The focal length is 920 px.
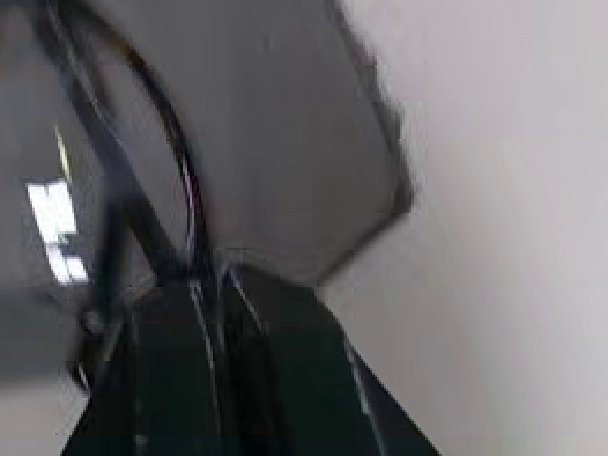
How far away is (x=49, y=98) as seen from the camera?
165 millimetres

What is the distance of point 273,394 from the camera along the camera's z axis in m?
0.070

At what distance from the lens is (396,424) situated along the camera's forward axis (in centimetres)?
7.0

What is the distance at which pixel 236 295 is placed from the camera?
3.32 inches

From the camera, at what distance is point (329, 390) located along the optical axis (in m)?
0.071

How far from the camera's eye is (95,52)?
0.565 ft
